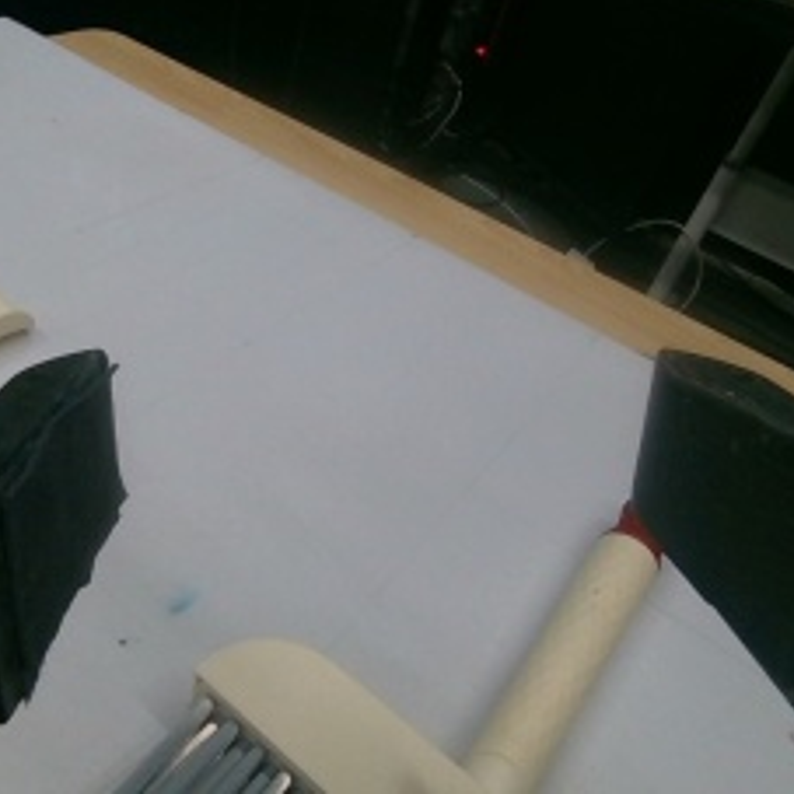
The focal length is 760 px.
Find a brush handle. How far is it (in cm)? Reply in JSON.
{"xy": [522, 736], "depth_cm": 21.7}
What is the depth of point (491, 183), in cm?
200.5
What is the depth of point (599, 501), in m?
0.317
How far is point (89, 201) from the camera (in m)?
0.420
